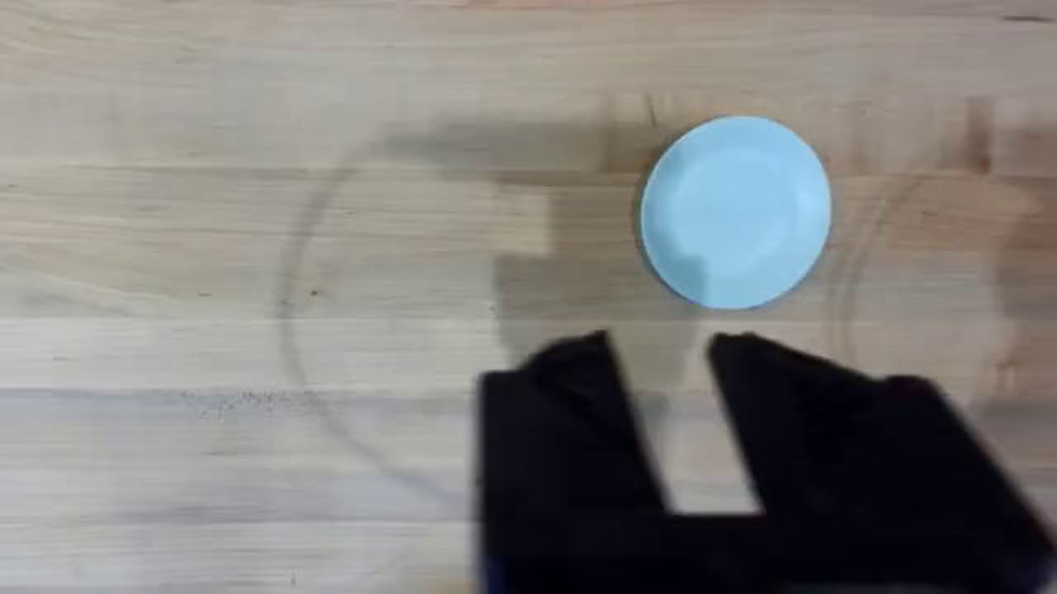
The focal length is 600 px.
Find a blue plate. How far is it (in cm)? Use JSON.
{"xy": [737, 210], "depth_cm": 36.4}
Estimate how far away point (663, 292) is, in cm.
37.7
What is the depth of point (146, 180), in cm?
36.0
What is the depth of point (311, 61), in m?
0.350
